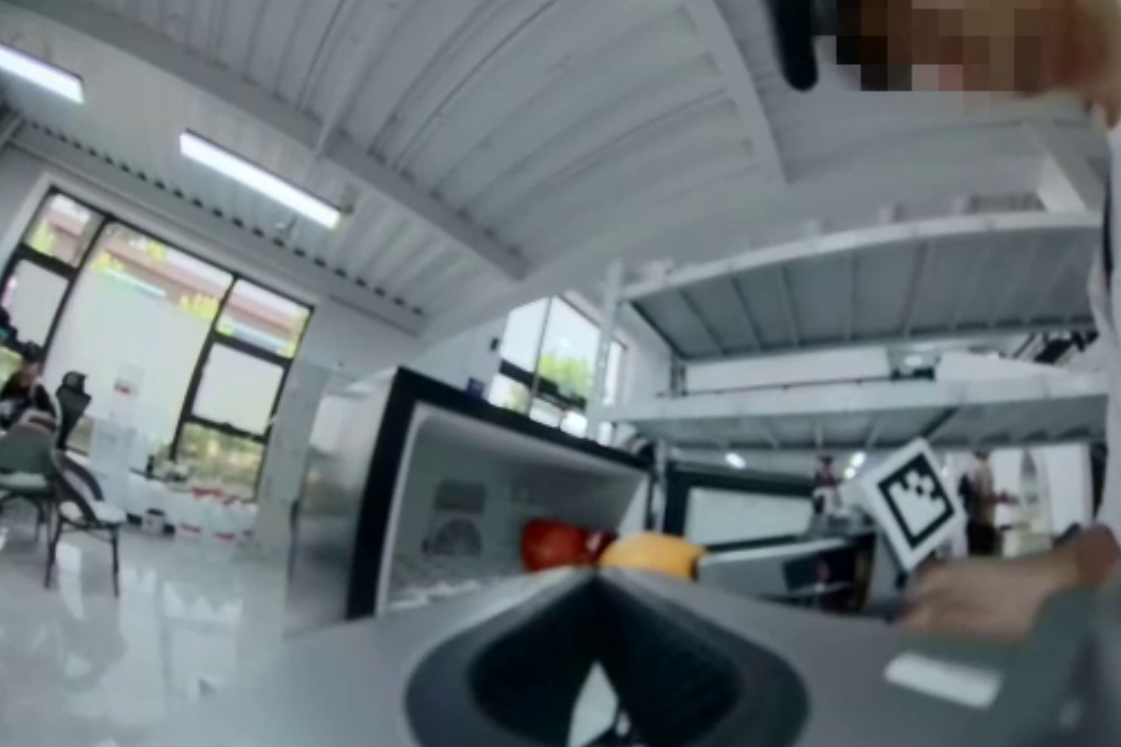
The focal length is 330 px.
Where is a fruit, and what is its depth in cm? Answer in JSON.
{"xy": [646, 552], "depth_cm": 21.4}
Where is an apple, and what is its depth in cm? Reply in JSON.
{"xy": [557, 541], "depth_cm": 39.1}
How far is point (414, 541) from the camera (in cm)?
41.2
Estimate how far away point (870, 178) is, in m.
1.130
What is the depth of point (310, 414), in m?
2.649
